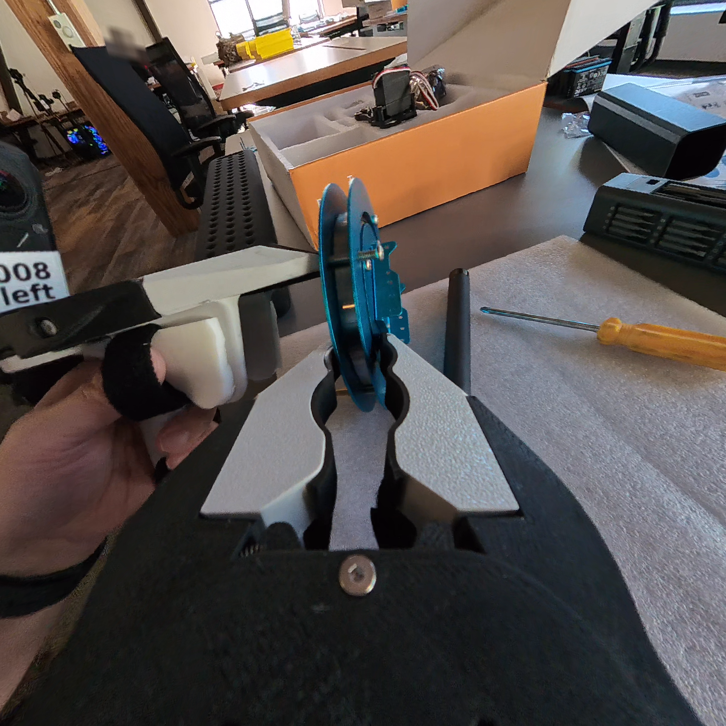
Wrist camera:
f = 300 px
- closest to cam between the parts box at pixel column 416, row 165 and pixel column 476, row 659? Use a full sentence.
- In this photo, of the parts box at pixel column 416, row 165 and pixel column 476, row 659, the one closer to the camera is pixel column 476, row 659.
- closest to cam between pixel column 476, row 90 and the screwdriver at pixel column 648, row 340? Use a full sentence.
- In this photo, of pixel column 476, row 90 and the screwdriver at pixel column 648, row 340, the one closer to the camera is the screwdriver at pixel column 648, row 340.
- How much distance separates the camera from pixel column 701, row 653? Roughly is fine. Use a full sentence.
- Pixel column 701, row 653 sits 11 centimetres from the camera.
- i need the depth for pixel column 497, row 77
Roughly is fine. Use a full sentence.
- Along the camera's viewing axis, pixel column 497, row 77 is 37 centimetres out.
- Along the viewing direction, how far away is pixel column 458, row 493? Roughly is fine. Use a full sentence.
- From the viewpoint of this photo, pixel column 458, row 493 is 7 centimetres away.
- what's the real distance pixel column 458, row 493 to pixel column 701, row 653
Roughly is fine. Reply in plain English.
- Straight-line distance, pixel column 458, row 493 to pixel column 701, row 653: 13 centimetres.
